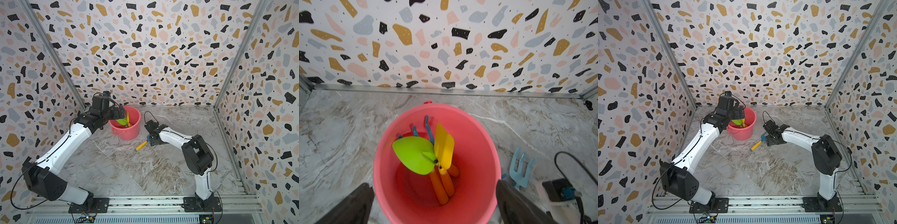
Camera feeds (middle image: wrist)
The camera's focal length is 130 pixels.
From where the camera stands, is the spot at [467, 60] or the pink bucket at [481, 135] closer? the pink bucket at [481, 135]
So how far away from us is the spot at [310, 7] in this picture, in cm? about 26 cm
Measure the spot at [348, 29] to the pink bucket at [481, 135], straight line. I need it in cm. about 41 cm
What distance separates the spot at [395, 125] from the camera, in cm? about 22 cm
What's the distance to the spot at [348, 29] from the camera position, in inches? about 12 in
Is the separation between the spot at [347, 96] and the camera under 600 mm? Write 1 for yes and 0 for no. 1
